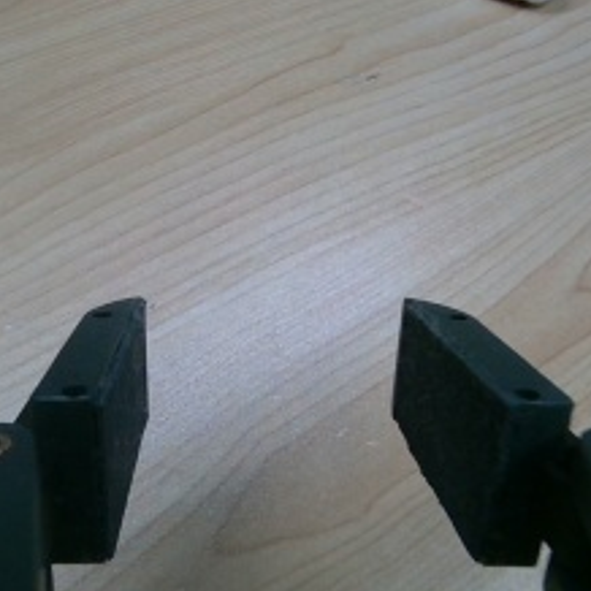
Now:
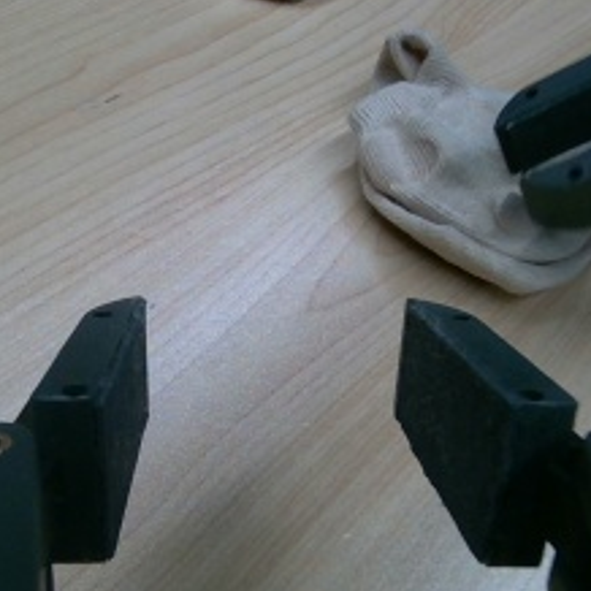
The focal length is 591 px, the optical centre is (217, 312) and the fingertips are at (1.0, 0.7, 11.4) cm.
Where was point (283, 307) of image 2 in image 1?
[551, 285]
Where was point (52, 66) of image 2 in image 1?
[313, 42]
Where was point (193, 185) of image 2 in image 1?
[458, 163]
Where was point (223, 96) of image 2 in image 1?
[476, 86]
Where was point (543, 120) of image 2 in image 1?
out of view
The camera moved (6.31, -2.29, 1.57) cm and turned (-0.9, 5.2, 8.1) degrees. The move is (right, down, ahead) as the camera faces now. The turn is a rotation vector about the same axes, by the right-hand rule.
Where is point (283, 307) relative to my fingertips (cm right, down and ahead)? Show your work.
Match in image 1: (551, 285)
Lens distortion: small
With the camera's turn undone = (551, 285) rotated by (0.9, -5.2, -8.1) degrees = (477, 236)
Shift in x = 477 − 283 = 194 px
Pixels from centre = 477 − 217 = 260 px
Depth = (focal length × move right − pixels from centre × move ahead) ÷ shift = (591 × 6.31 − 260 × 1.57) ÷ 194 = (3729.21 − 408.2) ÷ 194 = 3321.01 ÷ 194 = 17.1 cm
Right of the camera = (x − centre x) × depth ÷ focal length = (283 − 217) × 17.1 ÷ 591 = 1.9 cm
Down from the camera = (y − centre y) × depth ÷ focal length = (307 − 312) × 17.1 ÷ 591 = -0.1 cm
Offset = (right, down, depth) − fingertips = (1.9, -0.1, 17.1) − (1.0, 0.7, 11.4) = (0.9, -0.8, 5.7) cm
Between the fingers? no
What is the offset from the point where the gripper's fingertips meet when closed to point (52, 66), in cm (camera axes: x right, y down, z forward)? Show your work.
Match in image 1: (313, 42)
Lens distortion: small
With the camera's turn undone = (313, 42) rotated by (0.9, -5.2, -8.1) degrees = (220, 26)
Shift in x = 220 − 52 = 168 px
Pixels from centre = 220 − 217 = 3 px
Depth = (focal length × move right − pixels from centre × move ahead) ÷ shift = (591 × 6.31 − 3 × 1.57) ÷ 168 = (3729.21 − 4.71) ÷ 168 = 3724.5 ÷ 168 = 22.2 cm
Right of the camera = (x − centre x) × depth ÷ focal length = (52 − 217) × 22.2 ÷ 591 = -6.2 cm
Down from the camera = (y − centre y) × depth ÷ focal length = (66 − 312) × 22.2 ÷ 591 = -9.2 cm
Offset = (right, down, depth) − fingertips = (-6.2, -9.2, 22.2) − (1.0, 0.7, 11.4) = (-7.2, -9.9, 10.8) cm
Between the fingers? no
